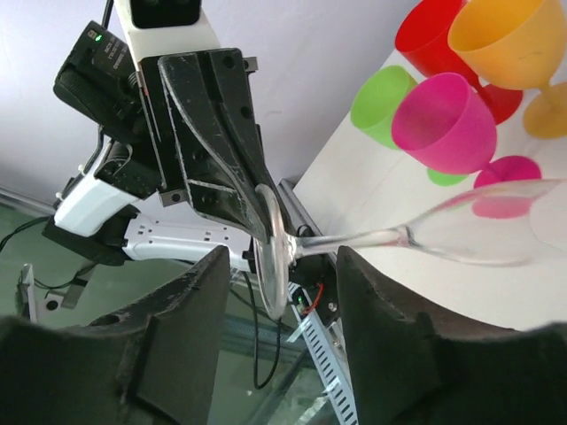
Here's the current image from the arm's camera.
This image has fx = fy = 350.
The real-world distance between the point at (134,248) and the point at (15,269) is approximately 17.0 inches.
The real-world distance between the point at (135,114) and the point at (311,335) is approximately 17.1 inches.
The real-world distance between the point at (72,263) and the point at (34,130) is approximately 12.2 inches.
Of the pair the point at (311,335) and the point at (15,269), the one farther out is the point at (15,269).
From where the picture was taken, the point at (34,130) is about 24.3 inches away.
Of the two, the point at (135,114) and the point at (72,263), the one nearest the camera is the point at (135,114).
